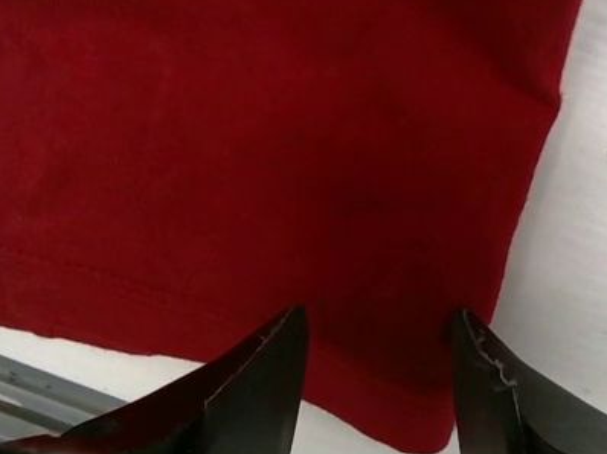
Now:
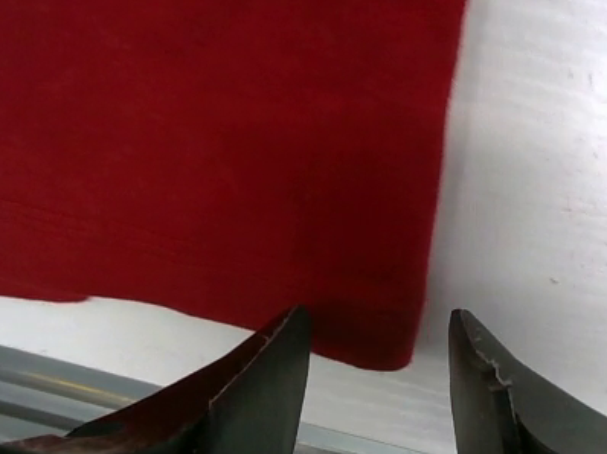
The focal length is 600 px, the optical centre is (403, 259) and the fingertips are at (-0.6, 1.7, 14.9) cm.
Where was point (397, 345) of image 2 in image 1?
[433, 433]
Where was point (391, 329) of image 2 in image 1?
[429, 417]
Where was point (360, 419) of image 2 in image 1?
out of view
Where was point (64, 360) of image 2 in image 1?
[121, 397]
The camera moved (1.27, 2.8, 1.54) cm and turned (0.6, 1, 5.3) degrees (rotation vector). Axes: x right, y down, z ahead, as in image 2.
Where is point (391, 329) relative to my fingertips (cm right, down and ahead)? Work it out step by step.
Match in image 1: (429, 417)
Lens distortion: small
With the camera's turn undone = (429, 417) rotated by (-0.6, -1, -5.3) degrees = (433, 421)
Disparity in y = 421 − 329 = 92 px
Pixels from centre = 421 − 259 = 162 px
Depth = (focal length × move down − pixels from centre × move ahead) ÷ disparity = (600 × 2.8 − 162 × 1.54) ÷ 92 = (1680 − 249.48) ÷ 92 = 1430.52 ÷ 92 = 15.5 cm
Right of the camera = (x − centre x) × depth ÷ focal length = (391 − 403) × 15.5 ÷ 600 = -0.3 cm
Down from the camera = (y − centre y) × depth ÷ focal length = (329 − 259) × 15.5 ÷ 600 = 1.8 cm
From the fingertips = (right, down, depth) − fingertips = (-0.3, 1.8, 15.5) − (-0.6, 1.7, 14.9) = (0.3, 0.1, 0.6) cm
Between the fingers? yes
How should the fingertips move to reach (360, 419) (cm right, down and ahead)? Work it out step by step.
Match in image 1: out of view, so can't triangulate
Depth by eye ≈ 18.4 cm
Right of the camera = (x − centre x) × depth ÷ focal length = (360 − 403) × 18.4 ÷ 600 = -1.3 cm
Down from the camera = (y − centre y) × depth ÷ focal length = (419 − 259) × 18.4 ÷ 600 = 4.9 cm
From the fingertips = (right, down, depth) − fingertips = (-1.3, 4.9, 18.4) − (-0.6, 1.7, 14.9) = (-0.7, 3.2, 3.5) cm
Between the fingers? no
